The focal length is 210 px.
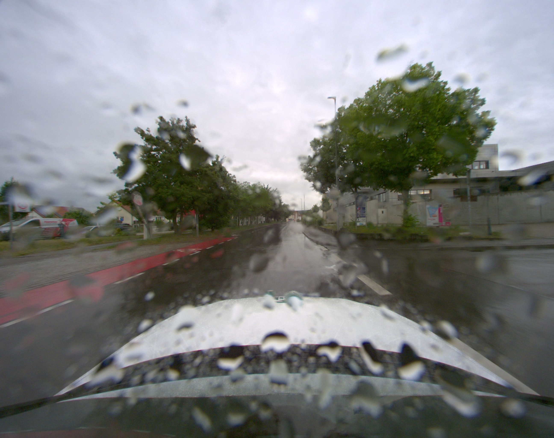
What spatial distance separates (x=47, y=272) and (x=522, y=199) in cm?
2548

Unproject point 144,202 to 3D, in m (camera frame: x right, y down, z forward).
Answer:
(-9.19, -0.98, 13.94)

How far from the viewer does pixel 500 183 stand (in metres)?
33.8

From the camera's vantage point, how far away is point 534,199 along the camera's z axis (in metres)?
14.2

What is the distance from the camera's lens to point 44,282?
5.18 meters

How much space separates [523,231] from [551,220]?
614 centimetres

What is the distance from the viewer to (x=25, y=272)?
628cm

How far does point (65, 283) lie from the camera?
16.3ft

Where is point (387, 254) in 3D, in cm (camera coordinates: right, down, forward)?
(424, 143, 823)

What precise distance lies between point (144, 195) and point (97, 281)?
10.4 metres

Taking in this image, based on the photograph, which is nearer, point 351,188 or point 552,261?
point 552,261

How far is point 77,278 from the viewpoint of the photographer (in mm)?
5514

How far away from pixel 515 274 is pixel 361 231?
336 inches

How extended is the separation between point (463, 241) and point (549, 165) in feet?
134

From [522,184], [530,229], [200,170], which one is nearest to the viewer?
[530,229]

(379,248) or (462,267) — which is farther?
(379,248)

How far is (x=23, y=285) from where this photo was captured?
4.94 m

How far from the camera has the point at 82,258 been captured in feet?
27.9

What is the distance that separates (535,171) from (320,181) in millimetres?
32031

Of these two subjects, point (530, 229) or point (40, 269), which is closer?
point (40, 269)

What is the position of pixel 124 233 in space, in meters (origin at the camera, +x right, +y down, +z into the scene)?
(-14.01, 1.40, 18.55)

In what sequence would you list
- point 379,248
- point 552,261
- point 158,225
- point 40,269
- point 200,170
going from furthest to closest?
point 158,225
point 200,170
point 379,248
point 40,269
point 552,261

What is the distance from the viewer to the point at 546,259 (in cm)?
573
